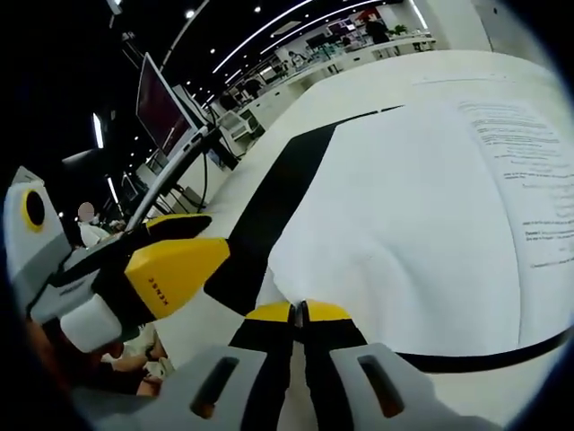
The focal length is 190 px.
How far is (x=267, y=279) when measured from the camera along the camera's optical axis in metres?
0.159

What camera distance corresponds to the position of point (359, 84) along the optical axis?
40.9 cm

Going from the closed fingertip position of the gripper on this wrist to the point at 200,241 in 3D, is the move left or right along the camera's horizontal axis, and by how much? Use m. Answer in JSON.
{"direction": "left", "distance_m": 0.045}

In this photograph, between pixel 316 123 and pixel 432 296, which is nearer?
pixel 432 296

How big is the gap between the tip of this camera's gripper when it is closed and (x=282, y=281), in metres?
0.028

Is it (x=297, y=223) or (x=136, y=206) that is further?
(x=136, y=206)

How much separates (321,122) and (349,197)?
0.244 meters

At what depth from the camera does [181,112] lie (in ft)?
0.921

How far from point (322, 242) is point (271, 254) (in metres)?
0.050

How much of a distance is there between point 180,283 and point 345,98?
47.6 centimetres

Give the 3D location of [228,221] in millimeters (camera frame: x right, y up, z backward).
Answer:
(-103, -2, -284)

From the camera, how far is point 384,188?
14.6cm

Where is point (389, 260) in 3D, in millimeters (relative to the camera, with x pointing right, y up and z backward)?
(60, -25, -106)

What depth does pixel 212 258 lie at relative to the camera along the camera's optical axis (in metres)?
0.077

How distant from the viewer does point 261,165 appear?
0.358 metres

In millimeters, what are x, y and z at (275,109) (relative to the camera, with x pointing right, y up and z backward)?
(-250, 1492, -2252)

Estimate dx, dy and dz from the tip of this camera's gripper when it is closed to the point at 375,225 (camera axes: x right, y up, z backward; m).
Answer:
(0.055, 0.058, -0.004)

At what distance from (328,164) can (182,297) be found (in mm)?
205

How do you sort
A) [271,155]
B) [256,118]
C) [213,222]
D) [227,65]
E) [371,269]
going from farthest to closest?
[227,65] > [256,118] > [271,155] > [213,222] > [371,269]

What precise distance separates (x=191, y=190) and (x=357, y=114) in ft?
5.665

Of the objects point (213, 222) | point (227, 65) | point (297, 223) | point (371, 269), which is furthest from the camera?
point (227, 65)

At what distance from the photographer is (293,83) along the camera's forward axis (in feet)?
6.818

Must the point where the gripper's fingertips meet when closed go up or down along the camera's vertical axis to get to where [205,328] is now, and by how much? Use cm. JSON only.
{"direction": "down", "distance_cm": 5.4}

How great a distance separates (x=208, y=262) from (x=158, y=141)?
625 millimetres

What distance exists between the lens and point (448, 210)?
0.315 feet

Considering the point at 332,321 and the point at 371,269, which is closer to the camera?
the point at 332,321

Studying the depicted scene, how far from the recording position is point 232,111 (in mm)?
2629
